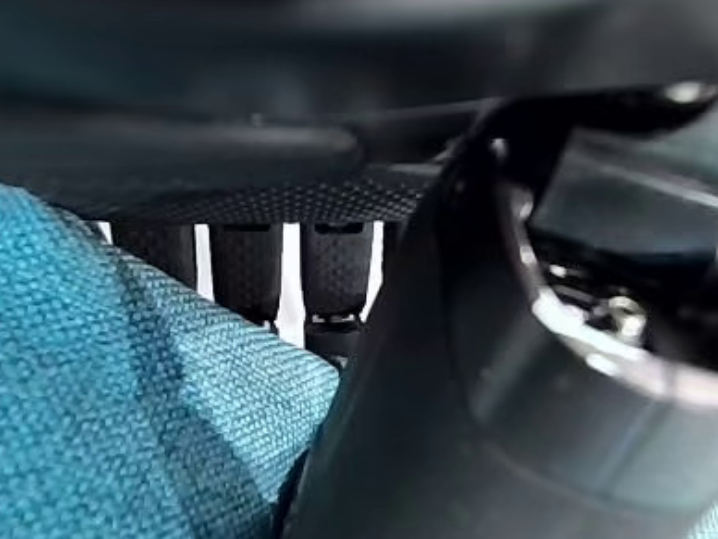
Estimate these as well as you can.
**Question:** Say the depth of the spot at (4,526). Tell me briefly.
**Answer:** Roughly 6.5cm from the viewpoint.

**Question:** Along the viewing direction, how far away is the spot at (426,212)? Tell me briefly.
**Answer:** Maybe 6.3cm.

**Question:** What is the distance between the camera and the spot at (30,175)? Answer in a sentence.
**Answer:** It's roughly 6.6cm from the lens.

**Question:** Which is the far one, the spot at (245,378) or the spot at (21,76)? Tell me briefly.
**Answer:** Farther: the spot at (245,378)

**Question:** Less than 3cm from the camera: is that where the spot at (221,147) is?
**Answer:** nope

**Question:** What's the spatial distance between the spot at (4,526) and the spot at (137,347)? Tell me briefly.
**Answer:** Around 2.7cm.

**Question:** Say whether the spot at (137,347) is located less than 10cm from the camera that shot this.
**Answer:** yep

